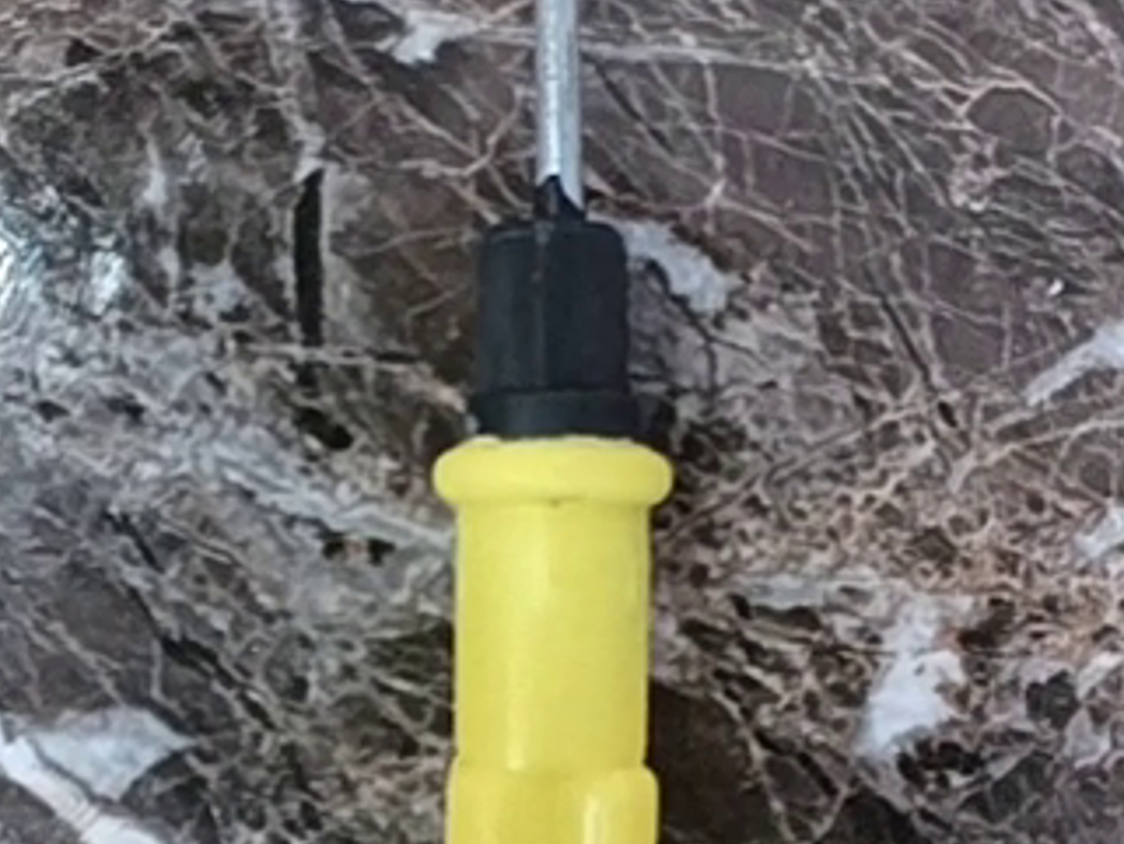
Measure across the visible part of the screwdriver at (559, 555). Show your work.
Physical size ≈ 1.5 cm
Endpoints: (456, 555), (649, 555)
Size in pixels = 649 - 456 = 193 px
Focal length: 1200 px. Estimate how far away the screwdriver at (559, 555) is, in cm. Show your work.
Depth = focal length × physical size / size in pixels = 1200 × 1.5 / 193 = 9.3 cm
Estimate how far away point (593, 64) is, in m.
0.11
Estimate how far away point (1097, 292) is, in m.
0.11
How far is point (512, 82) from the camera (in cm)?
10.9
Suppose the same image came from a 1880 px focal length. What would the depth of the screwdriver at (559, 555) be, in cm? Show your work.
Depth = focal length × physical size / size in pixels = 1880 × 1.5 / 193 = 14.6 cm
